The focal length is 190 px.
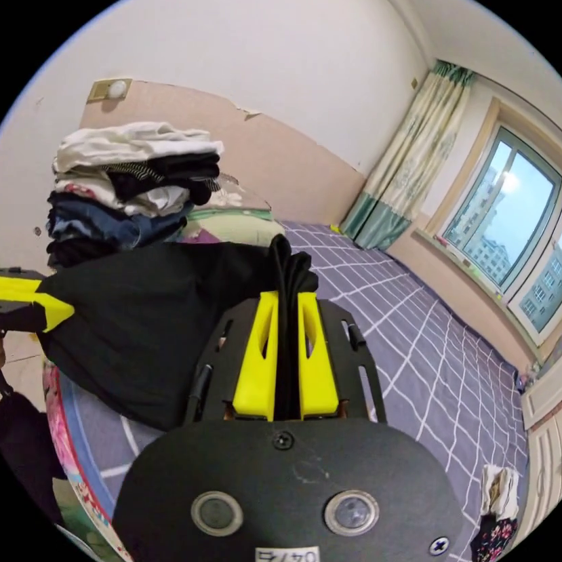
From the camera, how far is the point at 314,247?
104.2cm

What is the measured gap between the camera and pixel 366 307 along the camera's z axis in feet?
2.455

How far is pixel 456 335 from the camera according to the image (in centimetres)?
91.4

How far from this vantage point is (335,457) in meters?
0.036

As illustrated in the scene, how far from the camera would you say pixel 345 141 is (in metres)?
1.061

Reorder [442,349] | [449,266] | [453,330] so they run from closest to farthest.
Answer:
[442,349], [453,330], [449,266]

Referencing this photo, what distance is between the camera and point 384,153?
1.277 m

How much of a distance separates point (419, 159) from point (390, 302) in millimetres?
1150

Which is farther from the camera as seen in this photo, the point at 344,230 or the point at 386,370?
the point at 344,230

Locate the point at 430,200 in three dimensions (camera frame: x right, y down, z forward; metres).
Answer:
(1.200, -0.689, 1.190)

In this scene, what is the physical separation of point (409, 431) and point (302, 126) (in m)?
1.394

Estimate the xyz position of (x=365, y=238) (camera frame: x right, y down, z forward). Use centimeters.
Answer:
(65.2, -33.9, 137.2)

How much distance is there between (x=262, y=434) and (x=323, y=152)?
4.420 ft

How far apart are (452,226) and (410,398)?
1.630 metres

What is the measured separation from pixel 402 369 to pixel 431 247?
120.8 cm

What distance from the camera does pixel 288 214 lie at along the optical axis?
4.016ft

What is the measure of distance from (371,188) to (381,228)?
1.076 feet

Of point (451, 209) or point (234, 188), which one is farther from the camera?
point (451, 209)

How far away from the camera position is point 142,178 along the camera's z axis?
0.248m

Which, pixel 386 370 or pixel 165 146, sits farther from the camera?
pixel 386 370

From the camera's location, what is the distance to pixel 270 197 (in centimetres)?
107.0

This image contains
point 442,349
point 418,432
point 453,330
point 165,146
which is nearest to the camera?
point 165,146

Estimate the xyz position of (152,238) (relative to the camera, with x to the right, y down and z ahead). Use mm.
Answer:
(-253, -85, 325)
